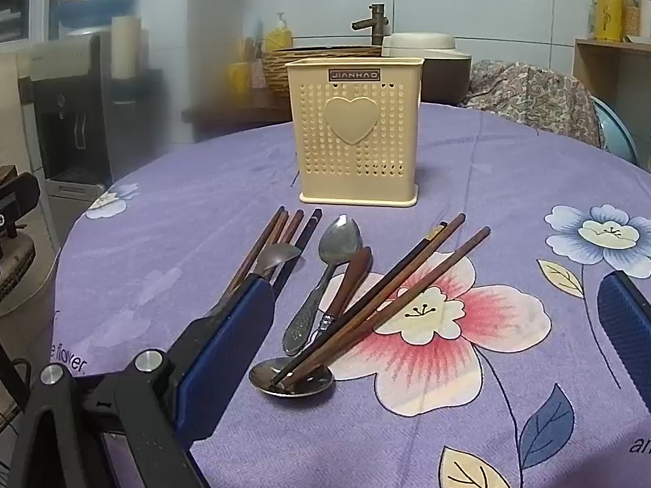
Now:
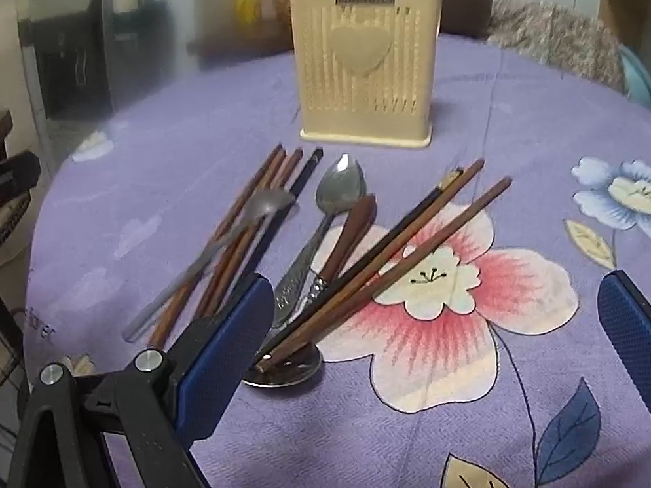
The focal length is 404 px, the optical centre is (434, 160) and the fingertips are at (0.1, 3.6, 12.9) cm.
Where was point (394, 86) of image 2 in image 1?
[383, 153]
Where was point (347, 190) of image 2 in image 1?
[346, 244]
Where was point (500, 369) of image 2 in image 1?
[484, 380]
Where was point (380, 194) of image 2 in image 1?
[375, 247]
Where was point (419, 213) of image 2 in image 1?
[409, 260]
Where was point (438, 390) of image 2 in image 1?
[433, 398]
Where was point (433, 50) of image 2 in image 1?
[416, 119]
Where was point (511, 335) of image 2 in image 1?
[492, 353]
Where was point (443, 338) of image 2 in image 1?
[435, 358]
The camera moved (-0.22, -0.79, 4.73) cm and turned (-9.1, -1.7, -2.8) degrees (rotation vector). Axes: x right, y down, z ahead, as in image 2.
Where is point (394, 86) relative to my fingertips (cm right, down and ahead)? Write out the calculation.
Match in image 1: (383, 153)
Lens distortion: small
Without the rotation = (383, 153) rotated by (9.1, 1.7, 2.8) degrees = (396, 86)
Disparity in x = 396 − 394 = 2 px, too small to triangulate
Depth by eye ≈ 36.3 cm
Right of the camera ≈ -3.7 cm
Down from the camera ≈ -6.8 cm
Offset = (right, down, depth) − fingertips = (-3.7, -6.8, 36.3) − (0.1, 3.6, 12.9) = (-3.8, -10.4, 23.4) cm
If I closed now, would that point be between the fingertips? no
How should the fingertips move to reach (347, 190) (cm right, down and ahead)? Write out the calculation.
Match in image 1: (346, 244)
Lens distortion: too large to triangulate
Depth by eye ≈ 29.1 cm
Right of the camera = (x − centre x) × depth ÷ focal length = (347 − 434) × 29.1 ÷ 404 = -6.3 cm
Down from the camera = (y − centre y) × depth ÷ focal length = (190 − 160) × 29.1 ÷ 404 = 2.2 cm
Offset = (right, down, depth) − fingertips = (-6.3, 2.2, 29.1) − (0.1, 3.6, 12.9) = (-6.4, -1.4, 16.2) cm
If I closed now, would that point be between the fingertips? no
